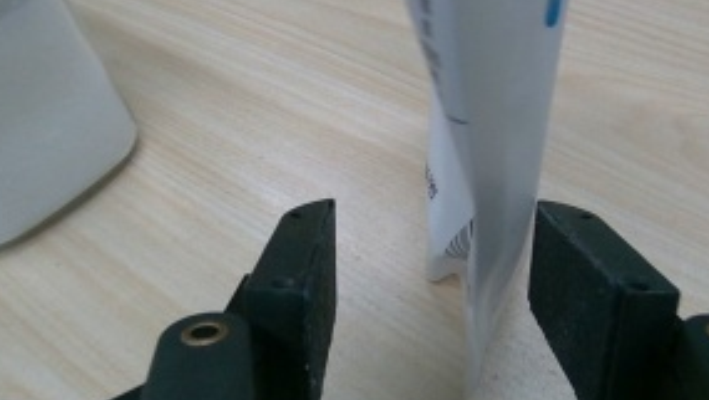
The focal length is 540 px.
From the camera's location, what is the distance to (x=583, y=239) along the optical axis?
0.269 ft

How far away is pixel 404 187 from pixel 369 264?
30 mm

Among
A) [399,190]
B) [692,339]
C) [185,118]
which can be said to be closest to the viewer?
[692,339]

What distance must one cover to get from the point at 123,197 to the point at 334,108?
0.078 metres

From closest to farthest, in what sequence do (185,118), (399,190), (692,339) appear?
(692,339), (399,190), (185,118)

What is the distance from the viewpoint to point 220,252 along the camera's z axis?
166 mm

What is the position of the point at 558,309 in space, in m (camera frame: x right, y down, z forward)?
(0.034, 0.018, 0.087)

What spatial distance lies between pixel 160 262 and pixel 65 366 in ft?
0.121

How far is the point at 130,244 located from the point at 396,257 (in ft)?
0.271

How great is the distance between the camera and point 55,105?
0.535 ft

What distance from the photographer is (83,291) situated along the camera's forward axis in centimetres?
16.3

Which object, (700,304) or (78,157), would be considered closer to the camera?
(700,304)

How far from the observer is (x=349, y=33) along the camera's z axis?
0.228 m

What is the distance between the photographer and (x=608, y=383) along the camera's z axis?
72 mm

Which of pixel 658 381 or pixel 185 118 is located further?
pixel 185 118

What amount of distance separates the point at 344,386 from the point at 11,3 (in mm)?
128

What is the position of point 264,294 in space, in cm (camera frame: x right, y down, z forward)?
(-1.2, 1.3, 7.2)

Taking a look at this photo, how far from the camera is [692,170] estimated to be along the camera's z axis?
0.545 feet

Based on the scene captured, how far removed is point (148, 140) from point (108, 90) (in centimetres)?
2.4

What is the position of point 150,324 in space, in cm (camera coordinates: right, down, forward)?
(-5.7, 3.5, 15.4)

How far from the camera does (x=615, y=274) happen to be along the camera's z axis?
7.1cm

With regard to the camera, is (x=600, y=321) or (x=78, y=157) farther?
(x=78, y=157)

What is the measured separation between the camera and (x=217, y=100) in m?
0.209
